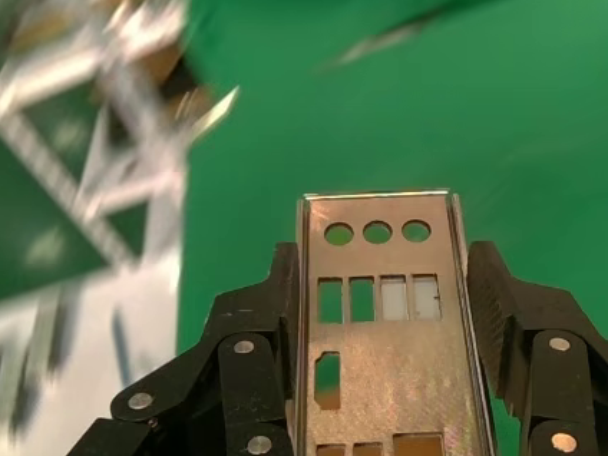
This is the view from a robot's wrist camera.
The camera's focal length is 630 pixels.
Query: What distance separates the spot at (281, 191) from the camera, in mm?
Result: The spot at (281, 191) sits about 574 mm away.
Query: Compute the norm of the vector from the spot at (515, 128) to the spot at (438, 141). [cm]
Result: Close to 7.0 cm.
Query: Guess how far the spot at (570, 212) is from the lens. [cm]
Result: That's 46.6 cm.
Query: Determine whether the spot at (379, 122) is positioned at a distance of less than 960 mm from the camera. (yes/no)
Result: Yes.
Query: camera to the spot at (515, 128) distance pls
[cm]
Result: It's roughly 55.2 cm from the lens.
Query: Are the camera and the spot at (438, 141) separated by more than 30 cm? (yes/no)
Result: Yes.
